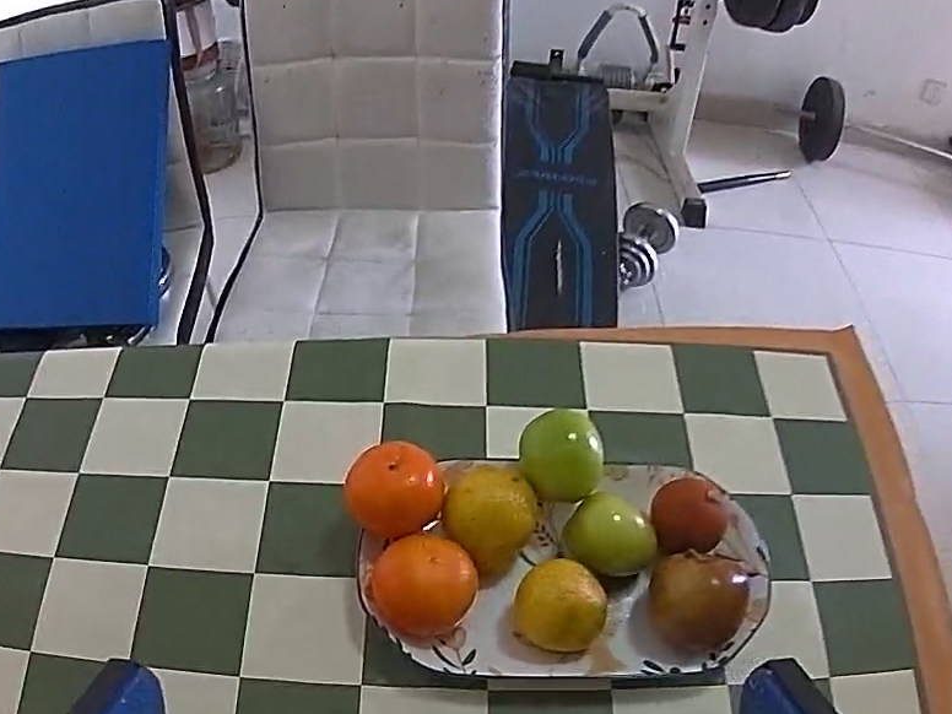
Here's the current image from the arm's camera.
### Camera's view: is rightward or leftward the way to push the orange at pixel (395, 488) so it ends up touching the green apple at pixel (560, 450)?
Rightward.

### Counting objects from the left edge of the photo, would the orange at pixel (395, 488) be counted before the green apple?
Yes.

